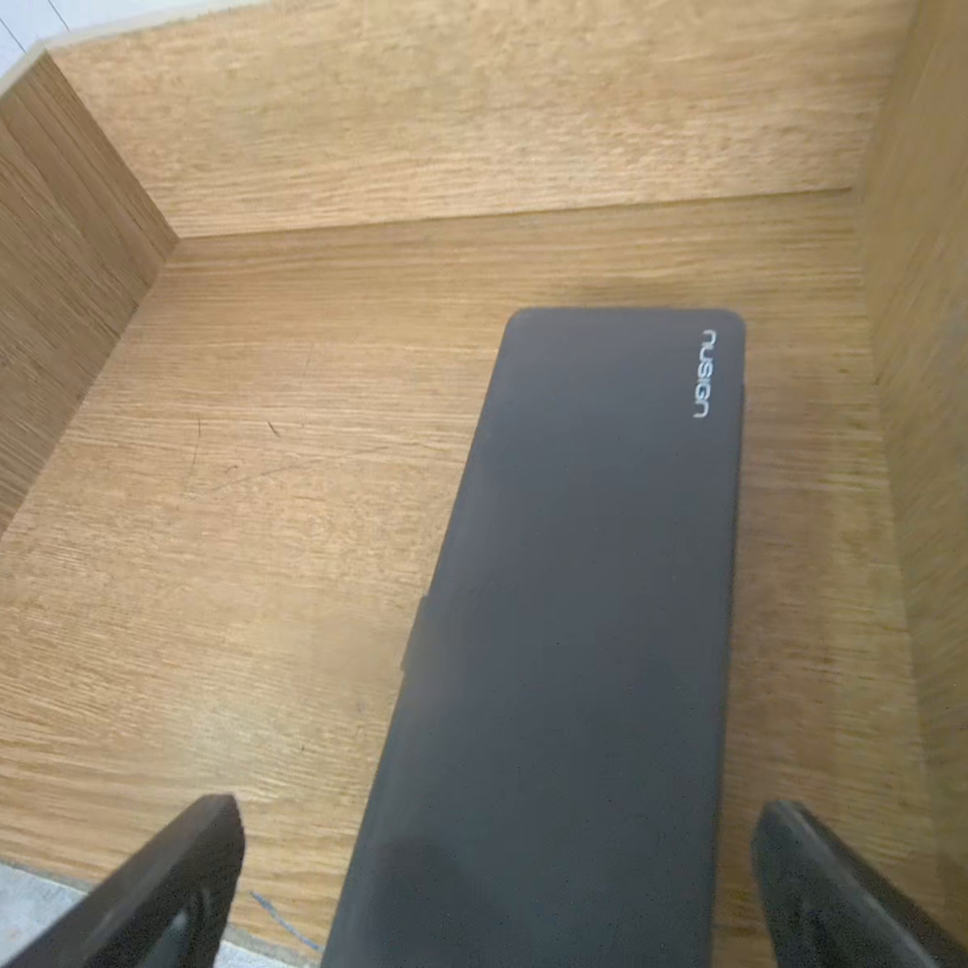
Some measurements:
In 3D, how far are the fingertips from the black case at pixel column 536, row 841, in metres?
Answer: 0.014 m in a straight line.
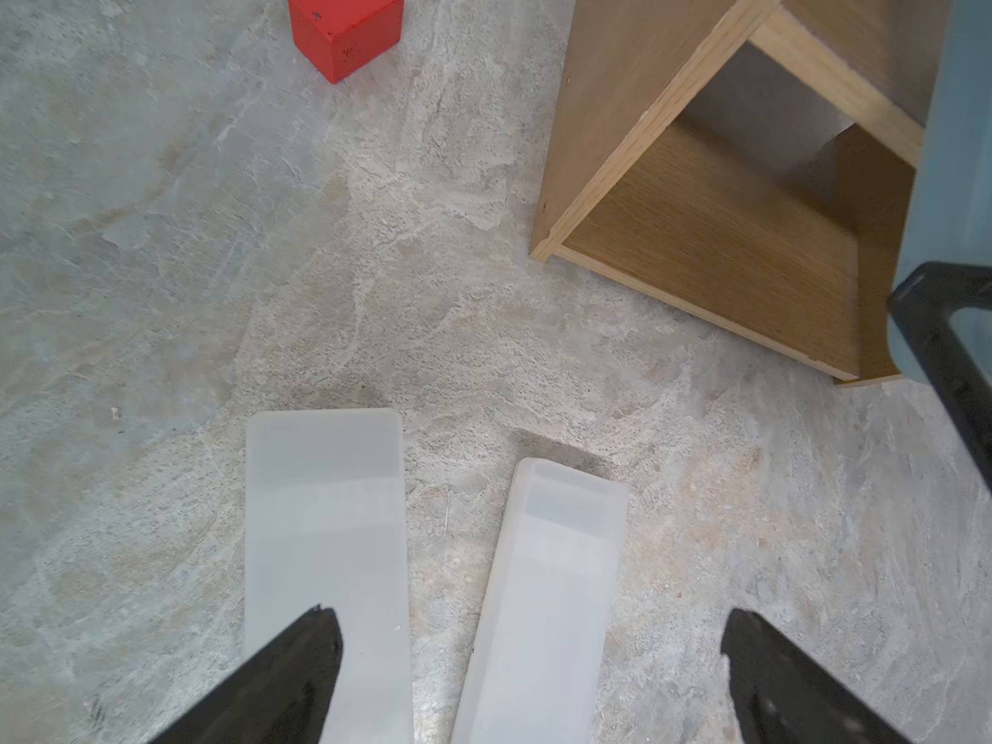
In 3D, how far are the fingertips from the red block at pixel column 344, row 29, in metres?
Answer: 0.277 m in a straight line.
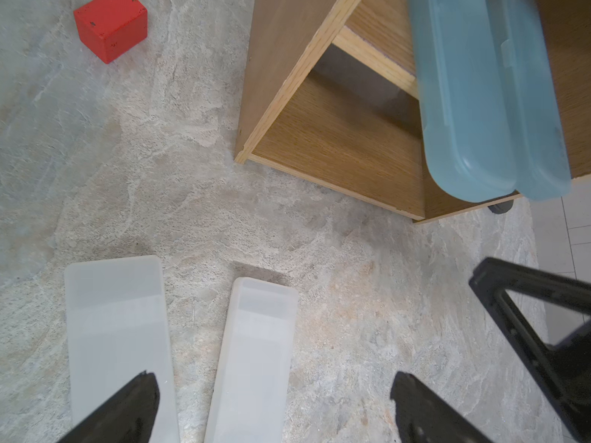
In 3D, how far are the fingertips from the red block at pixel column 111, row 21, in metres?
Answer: 0.302 m in a straight line.
